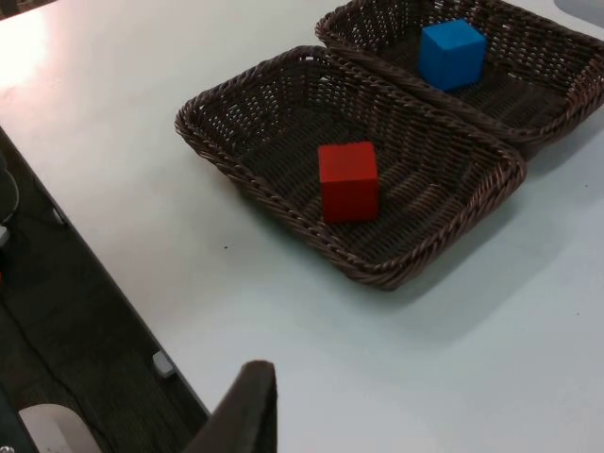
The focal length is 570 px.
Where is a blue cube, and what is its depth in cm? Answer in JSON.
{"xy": [451, 49], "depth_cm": 58.9}
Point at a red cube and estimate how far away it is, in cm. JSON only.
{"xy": [346, 165], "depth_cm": 49.1}
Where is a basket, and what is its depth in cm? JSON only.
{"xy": [260, 125], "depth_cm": 60.8}
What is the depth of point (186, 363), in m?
0.44
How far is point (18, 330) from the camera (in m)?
1.37
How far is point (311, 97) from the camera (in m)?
0.63
